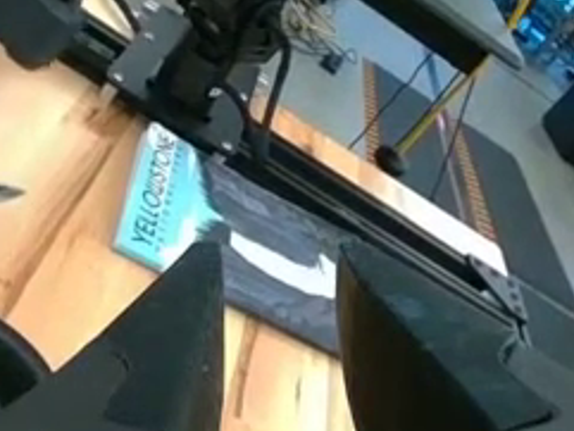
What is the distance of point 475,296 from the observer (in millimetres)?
725

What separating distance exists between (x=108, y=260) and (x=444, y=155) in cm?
291.8

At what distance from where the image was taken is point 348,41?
359.4cm

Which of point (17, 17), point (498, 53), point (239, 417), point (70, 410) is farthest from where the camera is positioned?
point (498, 53)

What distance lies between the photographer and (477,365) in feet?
0.244

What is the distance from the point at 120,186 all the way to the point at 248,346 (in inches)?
5.81

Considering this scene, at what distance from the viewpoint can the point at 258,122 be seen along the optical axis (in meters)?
0.714

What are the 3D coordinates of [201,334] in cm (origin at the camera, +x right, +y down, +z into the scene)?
(-0.9, 1.2, 7.7)

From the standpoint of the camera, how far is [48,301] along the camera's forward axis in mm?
438

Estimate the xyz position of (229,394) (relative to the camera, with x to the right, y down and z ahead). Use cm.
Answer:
(-3.6, 10.7, 47.5)

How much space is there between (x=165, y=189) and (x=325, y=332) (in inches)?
6.13

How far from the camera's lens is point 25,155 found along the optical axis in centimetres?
51.6

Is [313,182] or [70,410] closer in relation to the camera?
[70,410]

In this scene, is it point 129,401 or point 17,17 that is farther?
point 17,17

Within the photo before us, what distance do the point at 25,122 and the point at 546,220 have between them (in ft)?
10.485

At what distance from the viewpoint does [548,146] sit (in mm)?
4358

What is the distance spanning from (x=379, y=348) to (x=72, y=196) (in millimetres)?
449

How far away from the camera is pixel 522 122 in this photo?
4.464 m

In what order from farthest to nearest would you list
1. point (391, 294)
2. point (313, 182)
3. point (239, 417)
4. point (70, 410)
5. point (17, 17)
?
point (313, 182) > point (239, 417) > point (17, 17) > point (391, 294) > point (70, 410)

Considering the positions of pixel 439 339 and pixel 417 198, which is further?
pixel 417 198

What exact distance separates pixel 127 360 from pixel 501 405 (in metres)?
0.033

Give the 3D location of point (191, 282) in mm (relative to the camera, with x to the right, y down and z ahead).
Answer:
(-11, 8, 91)

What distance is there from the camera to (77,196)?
519 millimetres
